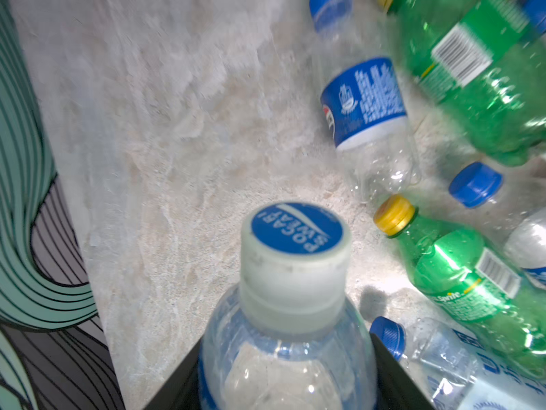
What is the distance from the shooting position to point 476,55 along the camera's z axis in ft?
0.450

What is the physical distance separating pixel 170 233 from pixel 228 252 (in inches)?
2.78

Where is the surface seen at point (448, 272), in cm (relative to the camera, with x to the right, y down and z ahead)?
(12.4, 4.5, 15.3)

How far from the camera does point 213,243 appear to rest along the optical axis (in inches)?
10.02

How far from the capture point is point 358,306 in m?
0.227

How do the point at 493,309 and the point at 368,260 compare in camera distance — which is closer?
the point at 493,309

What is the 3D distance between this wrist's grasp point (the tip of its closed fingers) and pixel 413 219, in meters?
0.136

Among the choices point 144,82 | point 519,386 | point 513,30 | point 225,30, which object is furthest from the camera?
point 144,82

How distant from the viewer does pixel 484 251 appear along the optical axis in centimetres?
15.0

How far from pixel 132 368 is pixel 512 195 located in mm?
439

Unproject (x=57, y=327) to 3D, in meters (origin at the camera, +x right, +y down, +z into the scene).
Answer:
(-0.273, 0.146, 0.303)

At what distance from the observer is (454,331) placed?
0.190 meters

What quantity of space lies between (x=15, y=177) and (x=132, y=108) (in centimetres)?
17.7

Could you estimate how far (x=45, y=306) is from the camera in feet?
0.972

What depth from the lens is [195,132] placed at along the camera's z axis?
0.807ft

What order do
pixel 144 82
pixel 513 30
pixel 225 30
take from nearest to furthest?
pixel 513 30
pixel 225 30
pixel 144 82

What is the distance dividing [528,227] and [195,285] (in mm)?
303

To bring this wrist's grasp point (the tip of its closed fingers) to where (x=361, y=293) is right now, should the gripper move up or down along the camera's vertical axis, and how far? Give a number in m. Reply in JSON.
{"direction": "down", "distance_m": 0.030}

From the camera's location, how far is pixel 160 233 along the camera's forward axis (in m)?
0.268

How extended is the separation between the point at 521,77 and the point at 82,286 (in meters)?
0.504

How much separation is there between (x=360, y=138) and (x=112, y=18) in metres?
0.282

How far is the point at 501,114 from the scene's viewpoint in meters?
0.144

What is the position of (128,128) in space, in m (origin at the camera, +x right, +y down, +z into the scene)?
(-0.157, -0.077, 0.263)

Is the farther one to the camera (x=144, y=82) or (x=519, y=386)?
(x=144, y=82)

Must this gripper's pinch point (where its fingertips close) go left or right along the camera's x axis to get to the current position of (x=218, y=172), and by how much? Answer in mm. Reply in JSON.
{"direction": "left", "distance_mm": 60}

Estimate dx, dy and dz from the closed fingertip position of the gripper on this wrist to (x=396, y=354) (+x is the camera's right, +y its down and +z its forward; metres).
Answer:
(0.097, 0.061, 0.087)

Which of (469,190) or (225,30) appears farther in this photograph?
(225,30)
